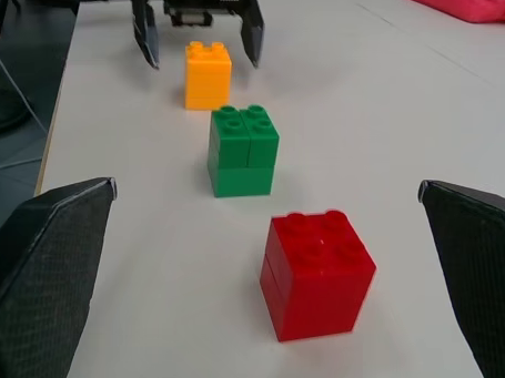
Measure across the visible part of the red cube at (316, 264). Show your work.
Real size: about 4.6 cm
Opposite edges: (309, 213), (326, 335)
Size in the image = sqrt((326 - 309)^2 + (335 - 213)^2) = 123 px
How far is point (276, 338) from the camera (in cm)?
16.2
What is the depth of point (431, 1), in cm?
69.3
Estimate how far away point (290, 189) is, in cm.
24.5
